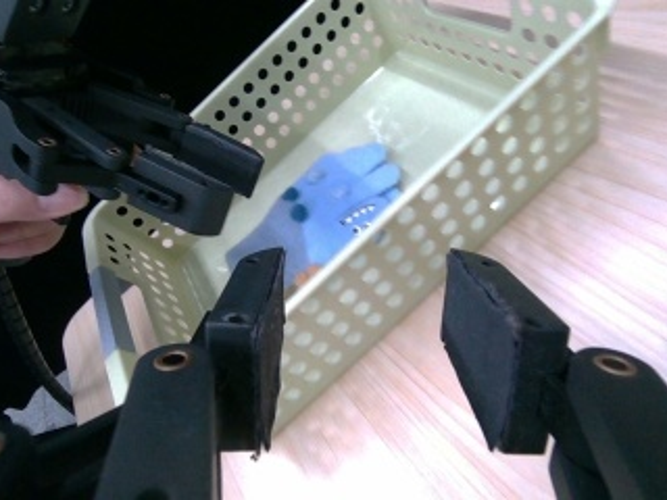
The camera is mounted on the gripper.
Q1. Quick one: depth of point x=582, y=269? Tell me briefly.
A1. The depth of point x=582, y=269 is 22.5 centimeters.

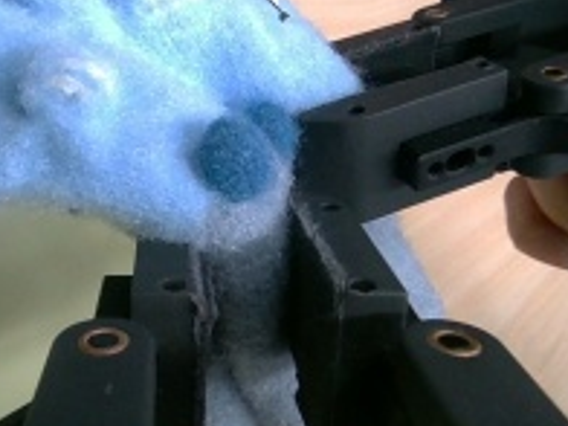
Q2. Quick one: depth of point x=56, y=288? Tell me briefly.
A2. The depth of point x=56, y=288 is 20.4 centimeters.

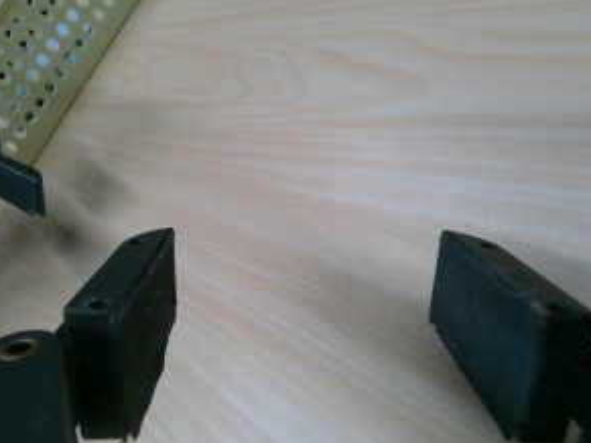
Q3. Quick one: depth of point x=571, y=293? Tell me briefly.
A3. The depth of point x=571, y=293 is 11.1 centimeters.

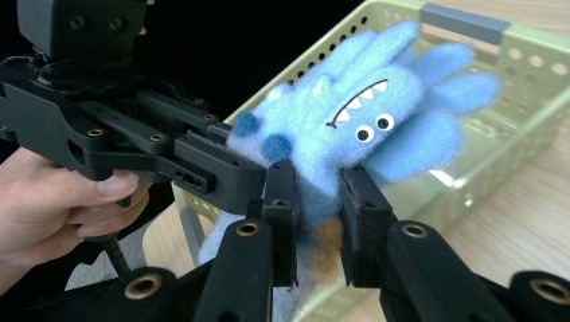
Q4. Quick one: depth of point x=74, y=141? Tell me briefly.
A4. The depth of point x=74, y=141 is 11.5 centimeters.

